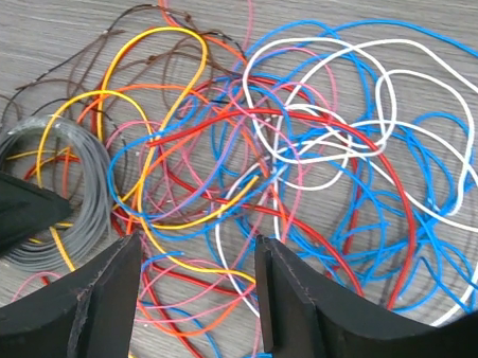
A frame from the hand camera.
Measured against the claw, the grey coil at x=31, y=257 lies left.
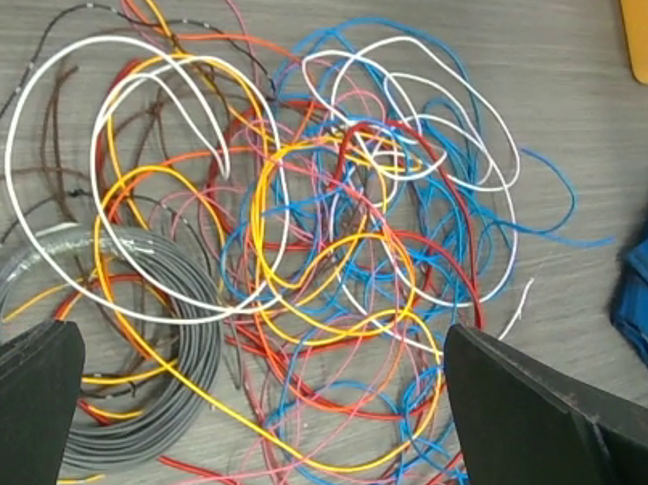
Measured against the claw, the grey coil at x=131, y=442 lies left.
